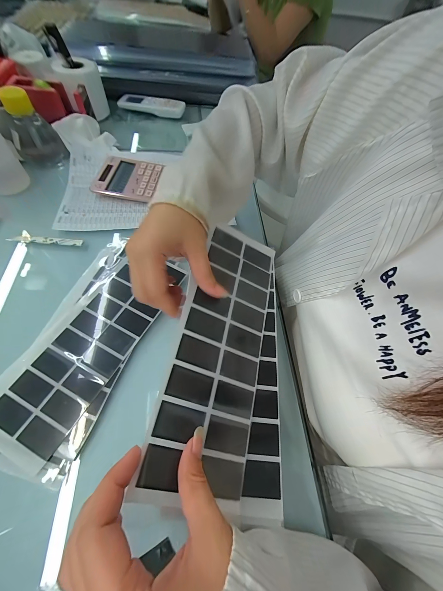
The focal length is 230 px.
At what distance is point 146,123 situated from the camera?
58.2cm

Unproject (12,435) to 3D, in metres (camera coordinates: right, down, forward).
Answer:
(-0.210, 0.140, 0.229)

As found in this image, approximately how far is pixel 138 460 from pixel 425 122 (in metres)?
0.321

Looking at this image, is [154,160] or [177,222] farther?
[154,160]

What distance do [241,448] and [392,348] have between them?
15.0 centimetres

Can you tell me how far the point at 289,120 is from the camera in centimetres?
26.6

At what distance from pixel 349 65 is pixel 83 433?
0.445m

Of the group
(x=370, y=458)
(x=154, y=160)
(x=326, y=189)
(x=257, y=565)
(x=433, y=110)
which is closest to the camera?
(x=257, y=565)

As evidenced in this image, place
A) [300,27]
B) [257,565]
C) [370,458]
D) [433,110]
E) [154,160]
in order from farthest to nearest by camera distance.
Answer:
1. [300,27]
2. [154,160]
3. [370,458]
4. [433,110]
5. [257,565]

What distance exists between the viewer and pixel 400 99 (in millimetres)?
191

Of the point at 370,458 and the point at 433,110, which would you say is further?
the point at 370,458

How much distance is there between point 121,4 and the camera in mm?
1317

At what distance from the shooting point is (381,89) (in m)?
0.200

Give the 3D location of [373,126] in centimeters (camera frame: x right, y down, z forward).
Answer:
(14.2, -15.8, 21.4)

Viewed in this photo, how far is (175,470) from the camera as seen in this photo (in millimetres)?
165

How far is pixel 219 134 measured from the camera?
24.9 cm

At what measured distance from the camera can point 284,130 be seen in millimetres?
286

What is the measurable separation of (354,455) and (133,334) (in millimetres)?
264

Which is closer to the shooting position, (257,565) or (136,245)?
(257,565)

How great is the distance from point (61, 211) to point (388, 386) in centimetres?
49.2

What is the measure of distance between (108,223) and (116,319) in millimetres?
183

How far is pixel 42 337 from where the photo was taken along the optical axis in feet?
0.920

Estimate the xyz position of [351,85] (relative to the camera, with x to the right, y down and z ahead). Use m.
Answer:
(0.125, -0.201, 0.219)
